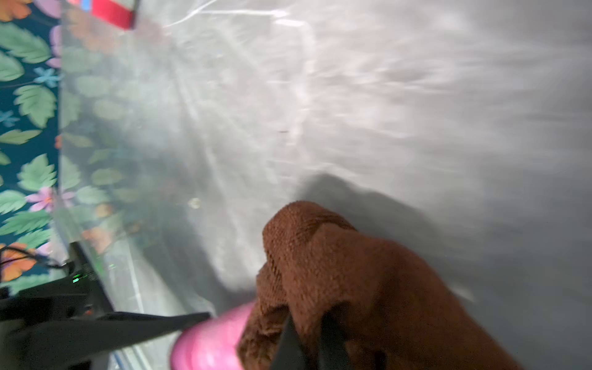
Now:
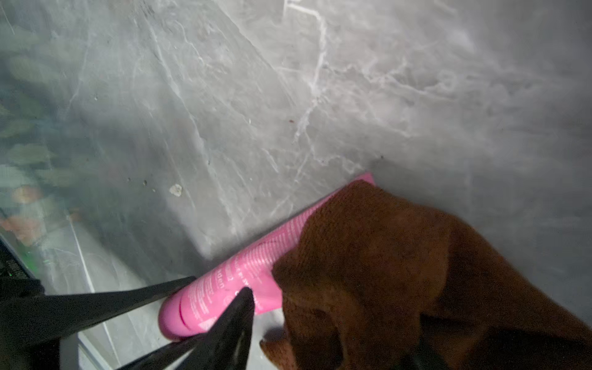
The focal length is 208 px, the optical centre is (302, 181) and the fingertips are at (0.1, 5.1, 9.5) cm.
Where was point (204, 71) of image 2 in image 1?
[213, 93]
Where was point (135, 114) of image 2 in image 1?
[165, 137]
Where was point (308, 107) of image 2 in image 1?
[297, 116]
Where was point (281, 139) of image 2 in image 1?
[277, 150]
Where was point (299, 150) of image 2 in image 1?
[292, 159]
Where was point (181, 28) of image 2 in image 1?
[196, 58]
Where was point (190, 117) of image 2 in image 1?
[203, 136]
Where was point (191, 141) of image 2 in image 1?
[205, 158]
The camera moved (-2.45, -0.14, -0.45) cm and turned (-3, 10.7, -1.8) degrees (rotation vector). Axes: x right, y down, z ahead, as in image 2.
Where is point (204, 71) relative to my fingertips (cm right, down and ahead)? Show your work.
Match in image 1: (213, 93)
Lens distortion: small
Without the rotation = (213, 93) rotated by (3, -10.7, 1.8) degrees = (163, 66)
Disparity in x = 163 - 204 = -41 px
Pixels from centre = 163 - 302 = -139 px
Depth = (focal length × move right - pixels from centre × move ahead) / disparity = (208 × (-2.45) - (-139) × (-0.45)) / (-41) = (-509.6 - 62.55) / (-41) = -572.15 / (-41) = 14.0 cm
Right of the camera ≈ -6.7 cm
Down from the camera ≈ -6.9 cm
Offset = (right, down, depth) - fingertips = (-6.7, -6.9, 14.0) - (0.1, 5.1, 9.5) = (-6.8, -12.0, 4.5) cm
Is that point where the fingertips would close? no
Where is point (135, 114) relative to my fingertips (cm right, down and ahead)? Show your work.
Match in image 1: (165, 137)
Lens distortion: small
Without the rotation = (165, 137) rotated by (3, -10.7, 1.8) degrees = (100, 111)
Disparity in x = 100 - 135 = -35 px
Pixels from centre = 100 - 302 = -202 px
Depth = (focal length × move right - pixels from centre × move ahead) / disparity = (208 × (-2.45) - (-202) × (-0.45)) / (-35) = (-509.6 - 90.9) / (-35) = -600.5 / (-35) = 17.2 cm
Right of the camera ≈ -14.0 cm
Down from the camera ≈ -5.2 cm
Offset = (right, down, depth) - fingertips = (-14.0, -5.2, 17.2) - (0.1, 5.1, 9.5) = (-14.1, -10.3, 7.7) cm
Is that point where the fingertips would close? no
